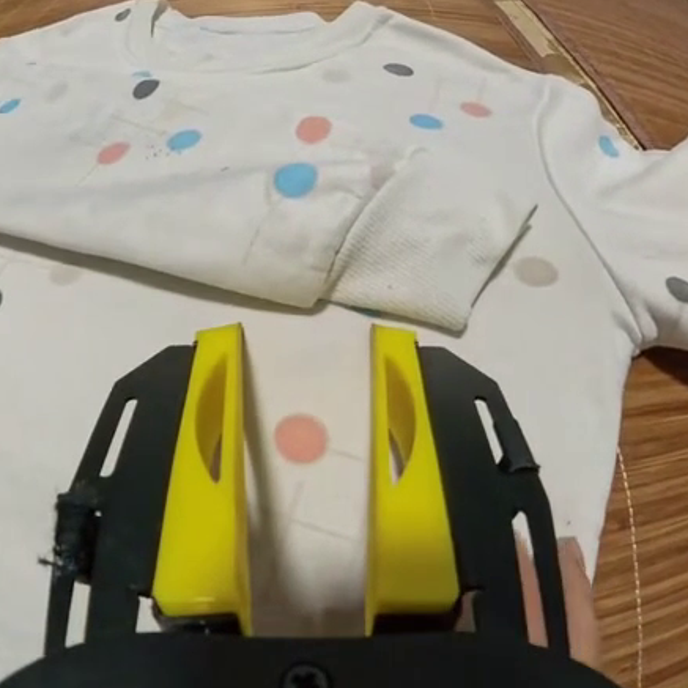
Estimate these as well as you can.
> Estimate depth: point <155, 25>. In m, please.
0.326 m
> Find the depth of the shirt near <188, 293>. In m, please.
0.193 m
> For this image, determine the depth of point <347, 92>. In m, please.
0.275 m
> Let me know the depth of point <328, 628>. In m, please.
0.134 m
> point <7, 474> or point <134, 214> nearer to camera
point <7, 474>
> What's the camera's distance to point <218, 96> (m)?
0.266 m
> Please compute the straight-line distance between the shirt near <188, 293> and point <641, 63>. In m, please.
0.535 m
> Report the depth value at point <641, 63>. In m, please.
0.375 m
